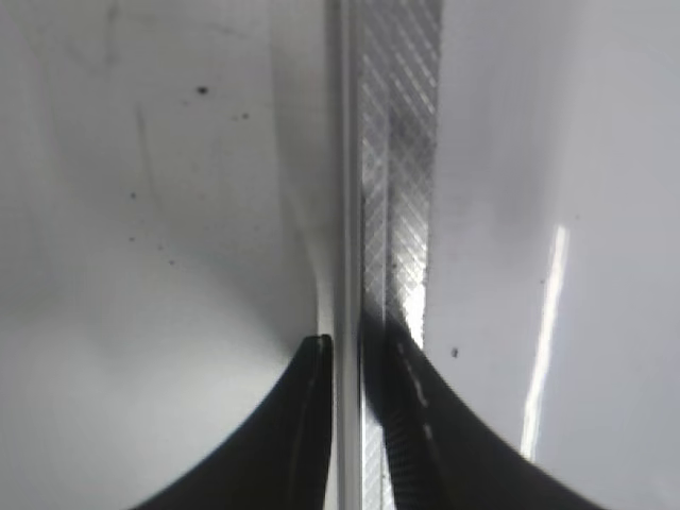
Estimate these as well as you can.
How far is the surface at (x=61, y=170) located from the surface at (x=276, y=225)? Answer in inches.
1.7 inches
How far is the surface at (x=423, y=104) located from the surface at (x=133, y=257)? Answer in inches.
2.7 inches
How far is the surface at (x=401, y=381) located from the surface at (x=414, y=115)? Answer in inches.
2.0 inches
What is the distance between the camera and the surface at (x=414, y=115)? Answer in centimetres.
10.4 centimetres
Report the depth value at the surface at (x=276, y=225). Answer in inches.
4.4 inches
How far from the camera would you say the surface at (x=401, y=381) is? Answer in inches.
3.7 inches
